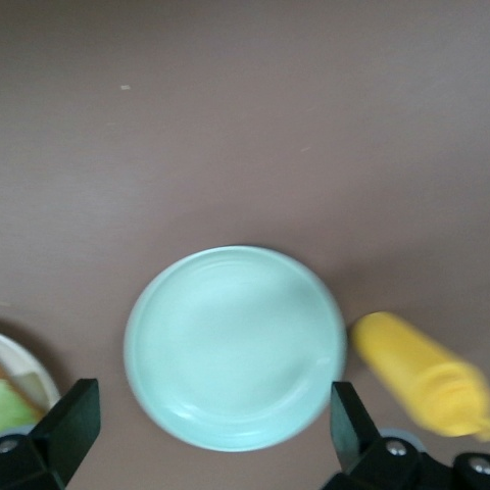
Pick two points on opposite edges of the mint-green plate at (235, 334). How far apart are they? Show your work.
True span ≈ 19.8 cm
Edges: (235, 246), (235, 450)
Apparent span = 450 − 246 = 204 px
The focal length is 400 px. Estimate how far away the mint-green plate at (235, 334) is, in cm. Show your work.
Distance from the camera = focal length × true span ÷ apparent span = 400 × 19.8 ÷ 204 = 38.8 cm
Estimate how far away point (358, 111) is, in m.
0.371
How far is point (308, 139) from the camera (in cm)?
37.2
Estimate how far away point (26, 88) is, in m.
0.359
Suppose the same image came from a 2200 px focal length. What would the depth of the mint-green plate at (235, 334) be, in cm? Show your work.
Distance from the camera = focal length × true span ÷ apparent span = 2200 × 19.8 ÷ 204 = 213.5 cm
